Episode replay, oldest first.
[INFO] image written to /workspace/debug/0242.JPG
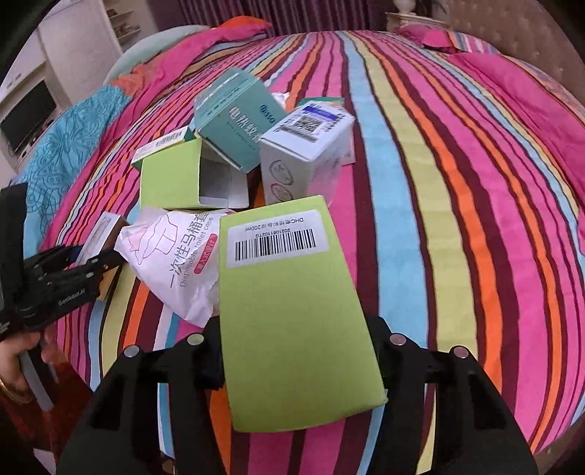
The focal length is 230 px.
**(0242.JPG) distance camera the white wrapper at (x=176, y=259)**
The z-distance from the camera to the white wrapper at (x=176, y=259) is 125 mm.

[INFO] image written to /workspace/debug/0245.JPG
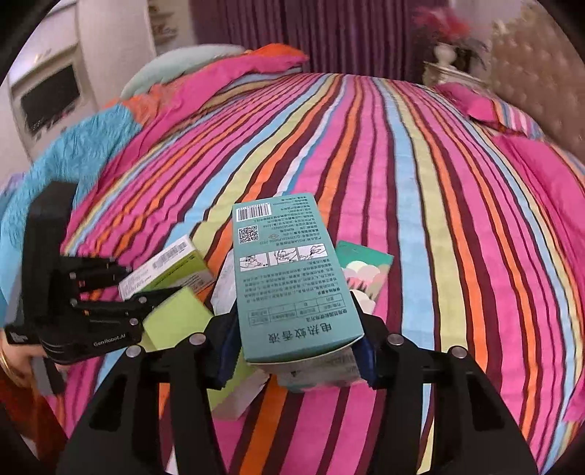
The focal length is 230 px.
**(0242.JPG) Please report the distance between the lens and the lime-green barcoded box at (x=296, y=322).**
The distance between the lens and the lime-green barcoded box at (x=296, y=322) is 71 mm.

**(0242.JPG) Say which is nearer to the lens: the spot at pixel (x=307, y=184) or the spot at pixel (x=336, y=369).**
The spot at pixel (x=307, y=184) and the spot at pixel (x=336, y=369) differ in depth, and the closer of them is the spot at pixel (x=336, y=369).

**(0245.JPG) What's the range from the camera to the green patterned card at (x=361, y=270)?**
The distance from the camera to the green patterned card at (x=361, y=270) is 176 mm.

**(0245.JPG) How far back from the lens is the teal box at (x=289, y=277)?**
The teal box at (x=289, y=277) sits 93 mm from the camera.

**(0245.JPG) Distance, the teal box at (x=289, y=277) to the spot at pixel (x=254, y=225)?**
A straight line from the teal box at (x=289, y=277) to the spot at pixel (x=254, y=225) would be 34 mm long.

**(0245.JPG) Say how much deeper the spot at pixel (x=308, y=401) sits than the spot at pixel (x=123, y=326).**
Relative to the camera, the spot at pixel (x=308, y=401) is deeper than the spot at pixel (x=123, y=326) by 29 mm.

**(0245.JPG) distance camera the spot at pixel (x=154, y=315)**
The spot at pixel (x=154, y=315) is at a depth of 132 mm.

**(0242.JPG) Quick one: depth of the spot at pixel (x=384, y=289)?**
The spot at pixel (x=384, y=289) sits 129 mm from the camera.

